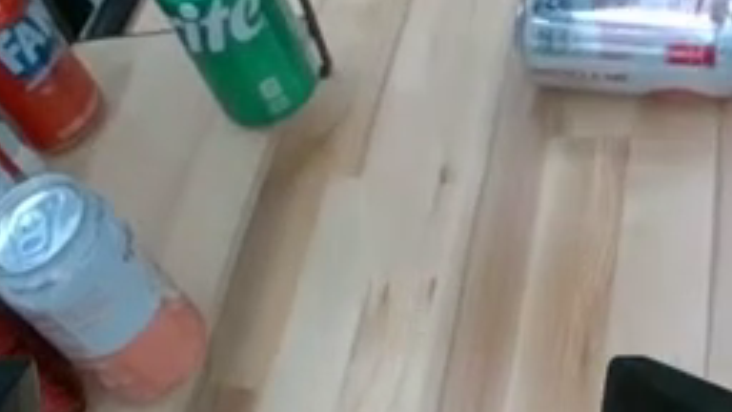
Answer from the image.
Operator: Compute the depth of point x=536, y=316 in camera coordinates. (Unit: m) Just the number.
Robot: 0.495
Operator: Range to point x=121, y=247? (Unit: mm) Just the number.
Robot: 418
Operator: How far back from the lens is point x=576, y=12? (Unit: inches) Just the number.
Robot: 21.0
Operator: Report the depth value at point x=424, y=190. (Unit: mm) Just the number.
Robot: 566
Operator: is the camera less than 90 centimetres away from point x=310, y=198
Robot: Yes
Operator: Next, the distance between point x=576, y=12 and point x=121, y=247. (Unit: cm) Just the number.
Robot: 28.4
